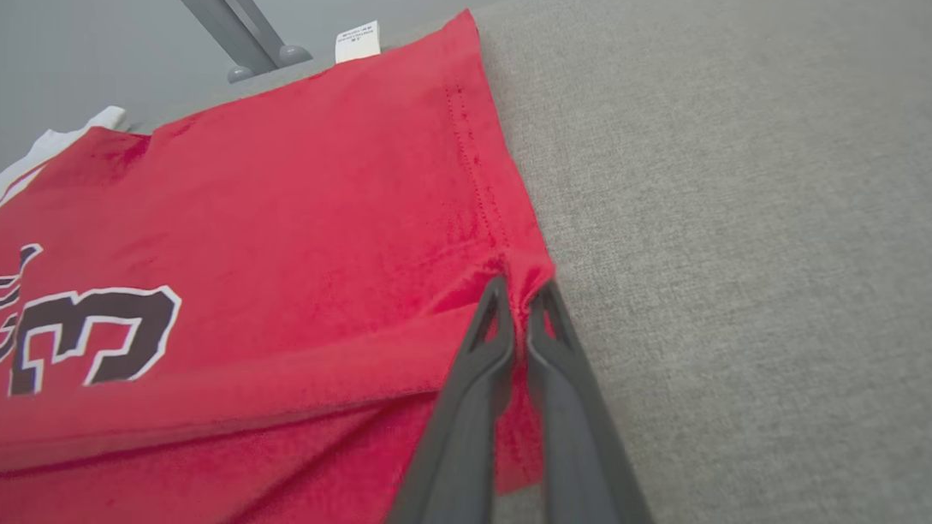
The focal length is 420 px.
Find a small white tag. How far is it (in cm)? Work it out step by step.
Location: (358, 40)
Edges: (335, 47), (379, 37)
Size in pixels = √((379 - 335)² + (47 - 37)²) = 45 px
Real size ≈ 2.5 cm
Distance = focal length × real size / size in pixels = 420 × 2.5 / 45 = 23.3 cm
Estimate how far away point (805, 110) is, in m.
0.148
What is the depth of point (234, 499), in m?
0.113
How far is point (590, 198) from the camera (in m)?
0.146
